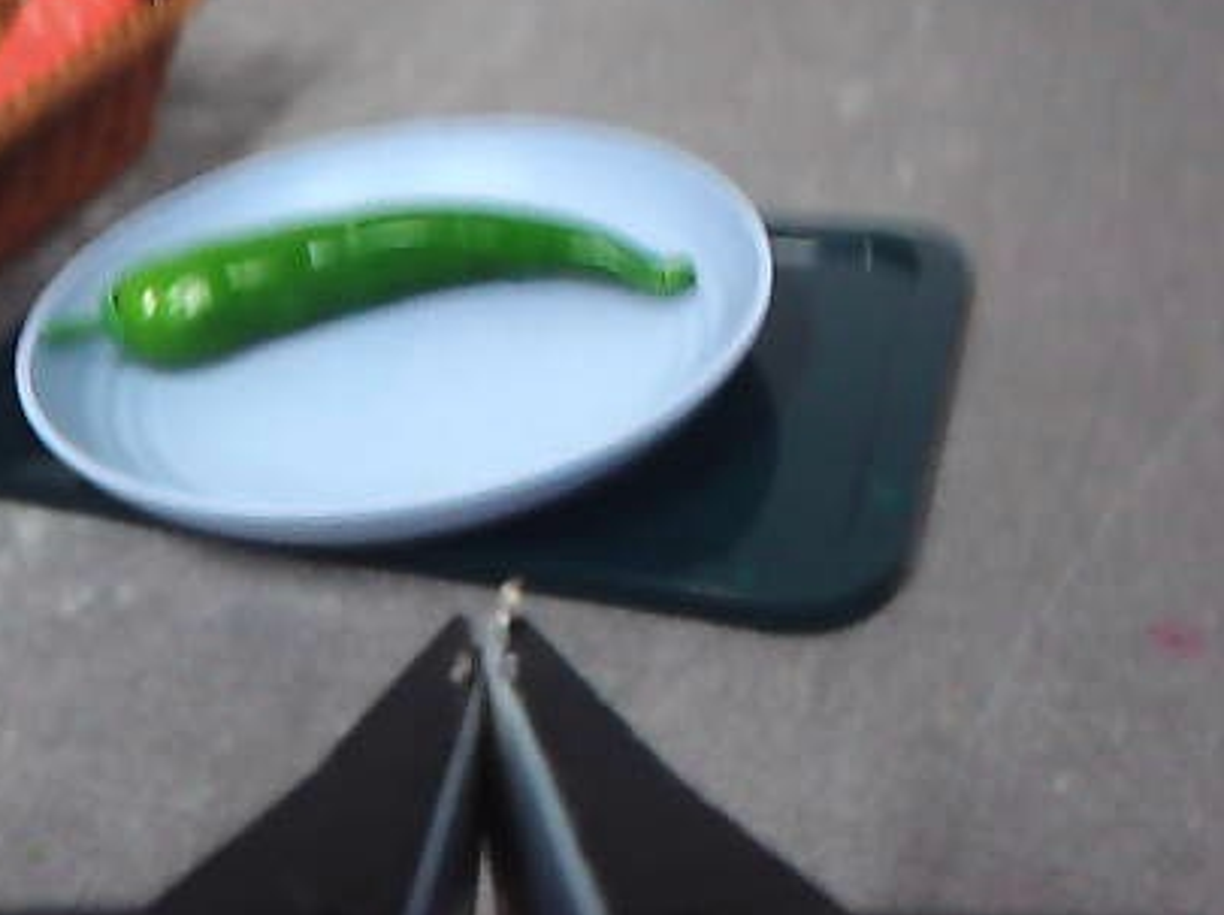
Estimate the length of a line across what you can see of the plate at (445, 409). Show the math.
Real span ≈ 18.7 cm
Opposite edges: (32, 422), (765, 239)
Span in pixels = √((765 − 32)² + (422 − 239)²) = 755 px
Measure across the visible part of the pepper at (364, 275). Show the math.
Real span ≈ 15.7 cm
Opposite edges: (57, 321), (619, 238)
Span in pixels = √((619 − 57)² + (321 − 238)²) = 568 px
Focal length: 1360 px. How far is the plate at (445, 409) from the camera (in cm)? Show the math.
Depth = focal length × real span / span in pixels = 1360 × 18.7 / 755 = 33.7 cm
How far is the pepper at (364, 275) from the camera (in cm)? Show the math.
Depth = focal length × real span / span in pixels = 1360 × 15.7 / 568 = 37.6 cm
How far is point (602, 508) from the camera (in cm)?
31.8
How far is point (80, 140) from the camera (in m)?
0.471
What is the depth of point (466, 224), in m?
0.387
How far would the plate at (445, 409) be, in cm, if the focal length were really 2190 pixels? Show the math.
Depth = focal length × real span / span in pixels = 2190 × 18.7 / 755 = 54.2 cm
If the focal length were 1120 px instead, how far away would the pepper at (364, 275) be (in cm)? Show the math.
Depth = focal length × real span / span in pixels = 1120 × 15.7 / 568 = 31.0 cm
